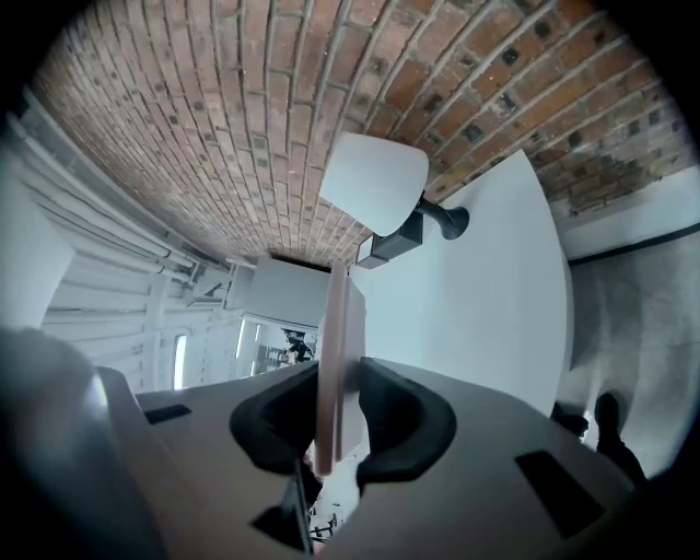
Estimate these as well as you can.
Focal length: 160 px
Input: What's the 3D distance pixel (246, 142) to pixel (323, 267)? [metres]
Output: 1.264 metres
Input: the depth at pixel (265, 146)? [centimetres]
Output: 37.2 centimetres
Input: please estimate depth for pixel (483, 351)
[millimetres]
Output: 271 millimetres
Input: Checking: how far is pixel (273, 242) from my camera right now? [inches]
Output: 45.0 inches
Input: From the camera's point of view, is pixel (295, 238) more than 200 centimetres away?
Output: no
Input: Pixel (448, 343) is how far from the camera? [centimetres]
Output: 36.0 centimetres
